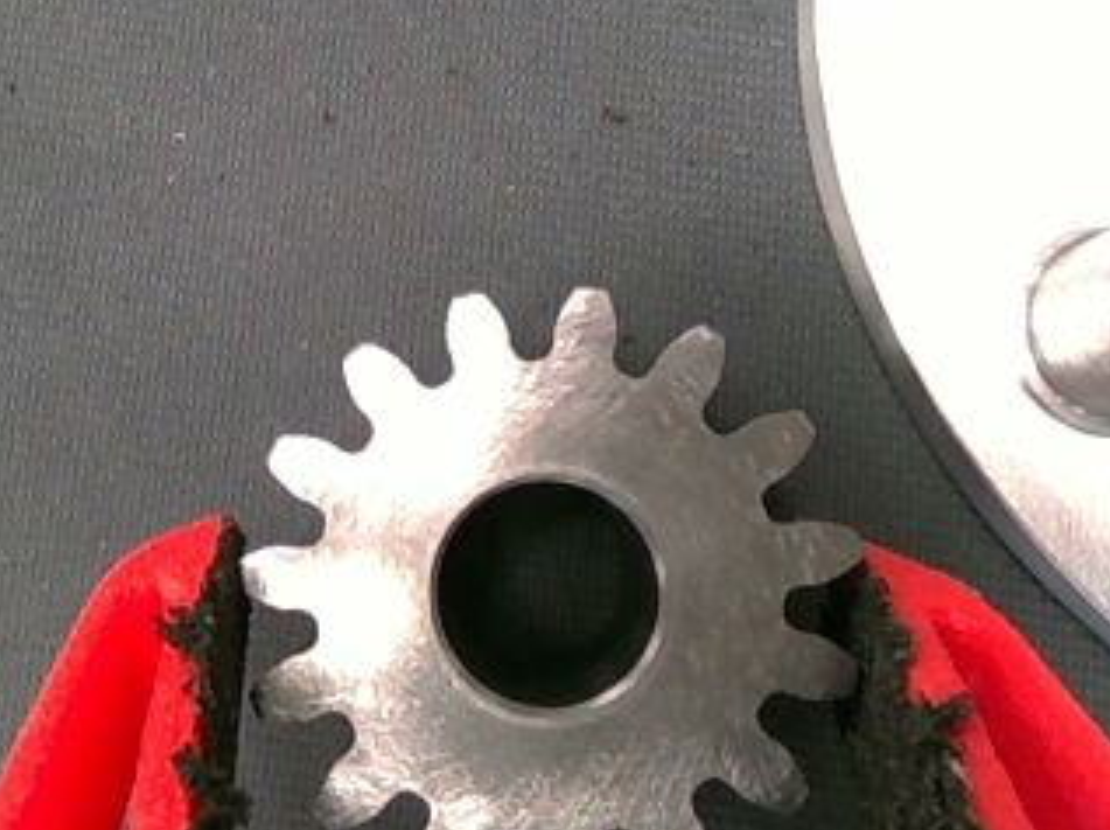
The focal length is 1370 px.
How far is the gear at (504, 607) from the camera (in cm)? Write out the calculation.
True span ≈ 3.5 cm
Edges: (278, 607), (782, 607)
Apparent span = 782 − 278 = 504 px
Depth = focal length × true span / apparent span = 1370 × 3.5 / 504 = 9.5 cm
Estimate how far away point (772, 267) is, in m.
0.117
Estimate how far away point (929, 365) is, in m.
0.109
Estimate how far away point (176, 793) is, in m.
0.072
